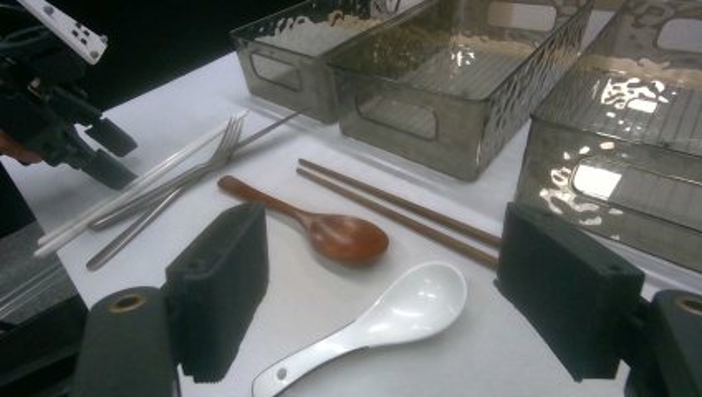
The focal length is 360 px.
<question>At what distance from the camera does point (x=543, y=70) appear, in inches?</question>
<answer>roughly 12.8 in</answer>
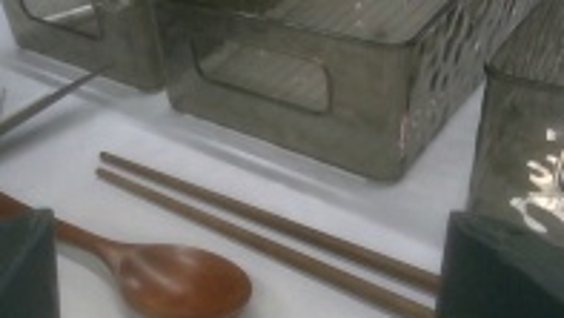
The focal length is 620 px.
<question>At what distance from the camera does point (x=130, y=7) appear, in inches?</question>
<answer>roughly 14.1 in</answer>
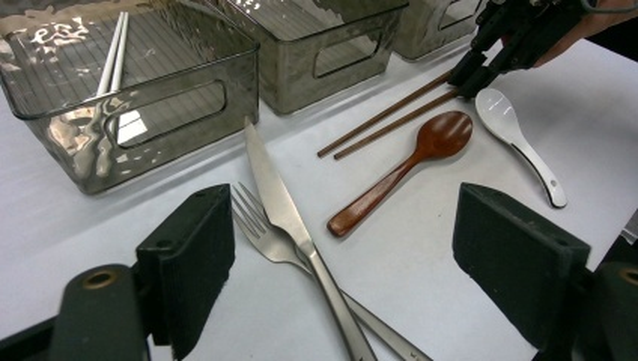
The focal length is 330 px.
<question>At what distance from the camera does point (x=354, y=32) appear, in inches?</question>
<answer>roughly 11.2 in</answer>
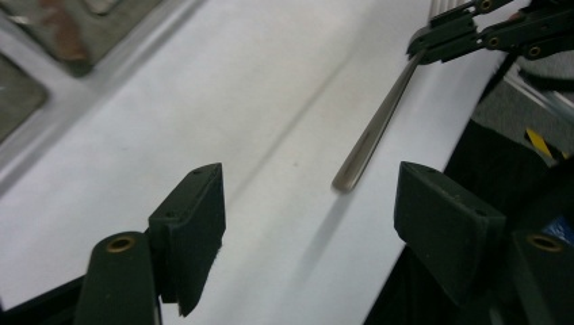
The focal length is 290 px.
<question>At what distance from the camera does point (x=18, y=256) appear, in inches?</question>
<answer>roughly 7.0 in</answer>
